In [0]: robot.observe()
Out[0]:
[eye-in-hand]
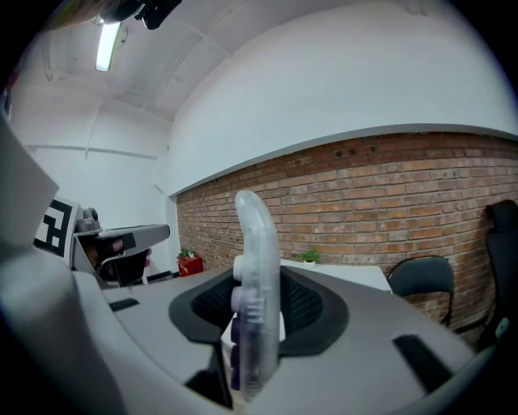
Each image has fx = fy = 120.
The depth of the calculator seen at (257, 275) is 3.4 inches.
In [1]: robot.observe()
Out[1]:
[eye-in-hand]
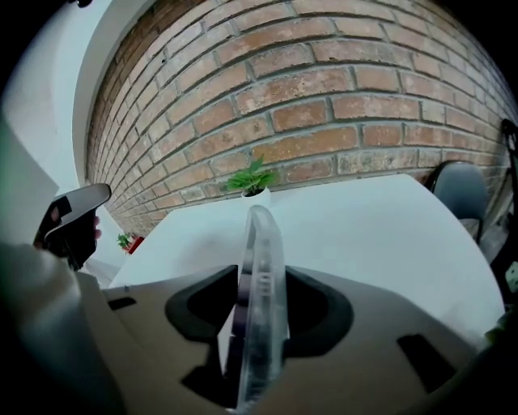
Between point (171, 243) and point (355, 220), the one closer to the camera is point (355, 220).
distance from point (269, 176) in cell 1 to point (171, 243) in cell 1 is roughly 11.6 inches
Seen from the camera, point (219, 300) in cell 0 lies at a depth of 2.8 inches.
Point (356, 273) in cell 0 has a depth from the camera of 18.5 inches.
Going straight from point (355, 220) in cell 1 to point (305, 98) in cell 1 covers 9.2 inches.
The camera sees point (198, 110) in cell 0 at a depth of 47.5 inches.
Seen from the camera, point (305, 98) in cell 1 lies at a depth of 6.9 inches.
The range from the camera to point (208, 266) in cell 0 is 51.6 inches.
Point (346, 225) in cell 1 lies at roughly 6.6 inches from the camera.
